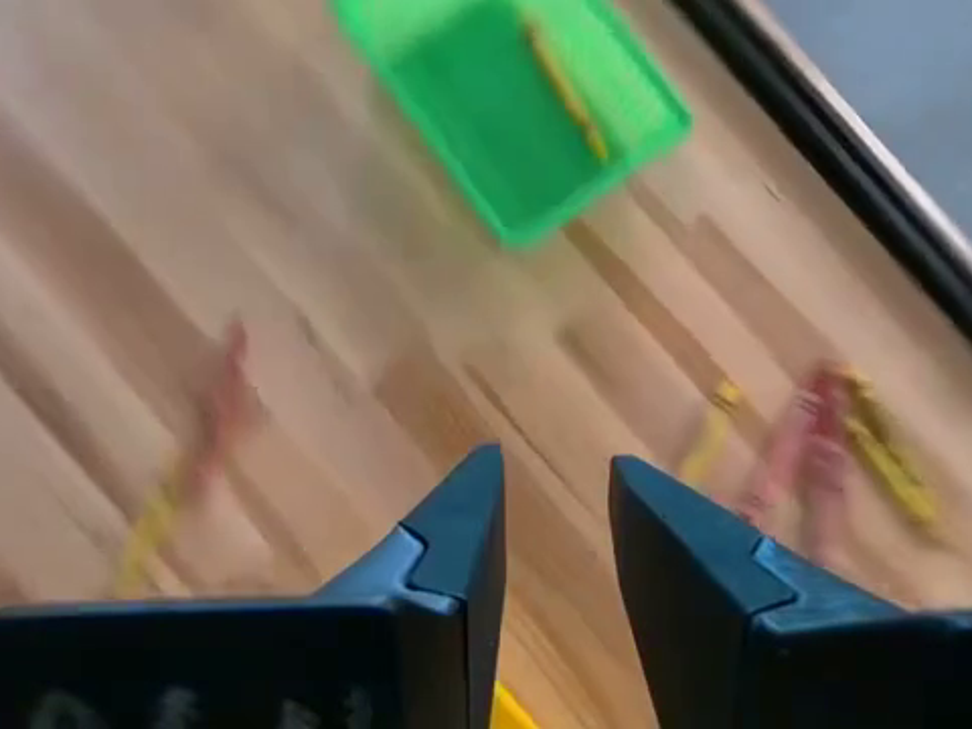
In the gripper frame, the vertical correction needed to align with the green bin at column 511, row 102 is 0.064m up.
Relative to the jaws, the side-to-side position of the green bin at column 511, row 102 is 0.012m to the left.
The distance between the lens and the green bin at column 511, row 102 is 0.362m.
